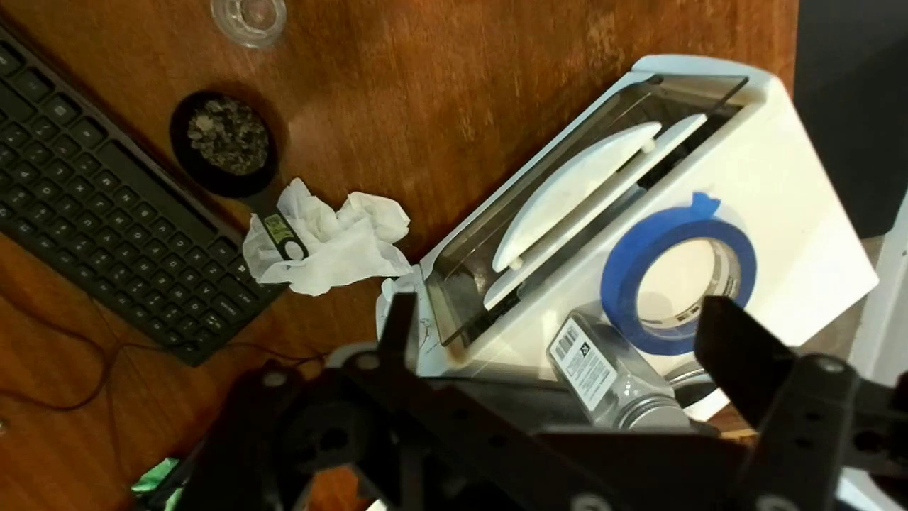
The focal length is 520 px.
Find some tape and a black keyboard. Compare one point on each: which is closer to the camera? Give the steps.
Tape: pixel (676, 226), depth ≈ 35.2 cm
Black keyboard: pixel (99, 213), depth ≈ 45.7 cm
Comparison: 35.2 < 45.7
Closer to the camera: tape
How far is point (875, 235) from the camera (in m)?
1.804
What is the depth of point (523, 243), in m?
0.359
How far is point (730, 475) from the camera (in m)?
0.085
